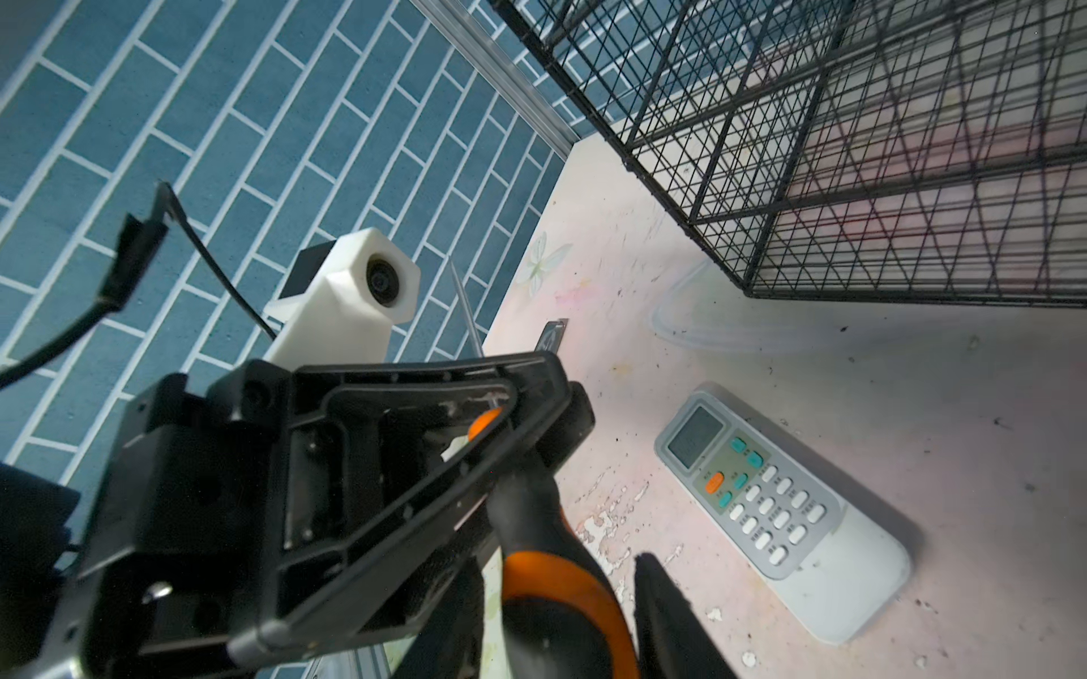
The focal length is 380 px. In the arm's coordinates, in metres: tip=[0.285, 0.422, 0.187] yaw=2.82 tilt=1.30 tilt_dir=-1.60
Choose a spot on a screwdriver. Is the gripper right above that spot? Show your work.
Screwdriver: pixel (561, 592)
Going straight down, the gripper lands at: (803, 635)
Error right in the picture ≈ 0.021 m (as if seen from straight overhead; perspective puts the point's pixel left of the landing spot)
Error up in the picture ≈ -0.009 m (as if seen from straight overhead; perspective puts the point's pixel above the landing spot)
Picture right, in the arm's axes = (cos(yaw), sin(yaw)) = (cos(2.82), sin(2.82)) = (-0.949, 0.316)
Picture up, in the arm's axes = (-sin(yaw), cos(yaw)) = (-0.316, -0.949)
Move = error right × picture right + error up × picture up = 0.021 × (-0.949, 0.316) + (-0.009) × (-0.316, -0.949) = (-0.017, 0.015) m
New position = tip + move = (0.285, 0.422) + (-0.017, 0.015) = (0.268, 0.437) m
Distance to move = √((-0.017)² + 0.015²) = 0.023 m
Lined up (within 0.02 m)? 0.023 ≥ 0.02, so no
